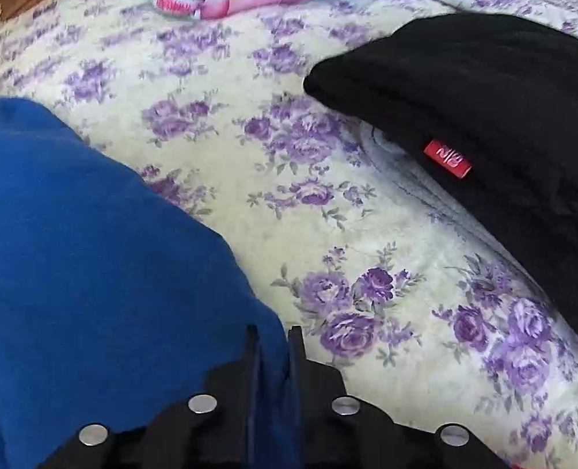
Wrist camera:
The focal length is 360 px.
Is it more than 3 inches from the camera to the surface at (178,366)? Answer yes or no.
Yes
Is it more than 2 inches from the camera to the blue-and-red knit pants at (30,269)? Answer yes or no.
Yes
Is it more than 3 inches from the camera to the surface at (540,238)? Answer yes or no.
Yes
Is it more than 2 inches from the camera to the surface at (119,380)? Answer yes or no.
Yes
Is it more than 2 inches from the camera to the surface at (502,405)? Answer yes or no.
Yes
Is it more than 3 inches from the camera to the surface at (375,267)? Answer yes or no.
Yes
